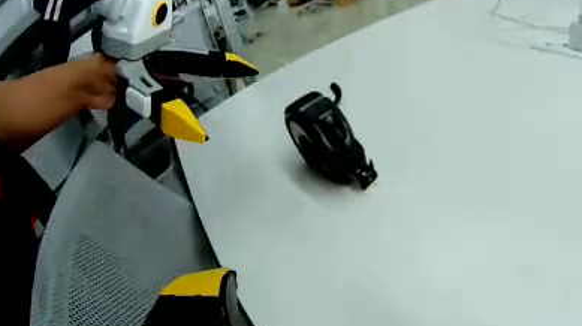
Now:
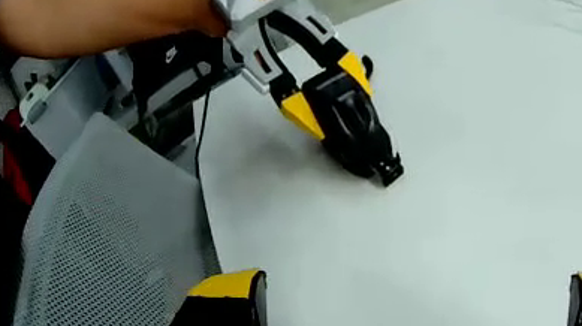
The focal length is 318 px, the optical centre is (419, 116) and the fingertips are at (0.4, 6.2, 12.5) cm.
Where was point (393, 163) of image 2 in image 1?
[368, 169]
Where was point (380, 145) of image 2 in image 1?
[356, 155]
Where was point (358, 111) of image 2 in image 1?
[336, 127]
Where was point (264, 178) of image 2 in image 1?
[252, 192]
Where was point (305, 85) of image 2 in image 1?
[289, 108]
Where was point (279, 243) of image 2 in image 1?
[270, 251]
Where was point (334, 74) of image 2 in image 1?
[313, 97]
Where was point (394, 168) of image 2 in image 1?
[369, 173]
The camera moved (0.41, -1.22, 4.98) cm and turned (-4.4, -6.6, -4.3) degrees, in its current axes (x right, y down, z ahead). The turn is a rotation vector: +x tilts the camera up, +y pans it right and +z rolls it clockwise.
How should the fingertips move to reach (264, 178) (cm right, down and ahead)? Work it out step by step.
In image 1: (252, 192)
Lens distortion: too large to triangulate
Estimated depth ≈ 29.9 cm
Right of the camera ≈ -16.2 cm
Down from the camera ≈ 6.5 cm
Offset = (right, down, depth) − fingertips = (-16.2, 6.5, 29.9) − (0.4, 6.2, 12.5) = (-16.6, 0.3, 17.4) cm
Would the fingertips close on that exact spot? no
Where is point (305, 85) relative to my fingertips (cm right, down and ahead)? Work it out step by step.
In image 1: (289, 108)
Lens distortion: too large to triangulate
Estimated depth ≈ 26.5 cm
Right of the camera ≈ -9.9 cm
Down from the camera ≈ -2.7 cm
Offset = (right, down, depth) − fingertips = (-9.9, -2.7, 26.5) − (0.4, 6.2, 12.5) = (-10.3, -8.9, 14.0) cm
Would the fingertips close on that exact spot? no
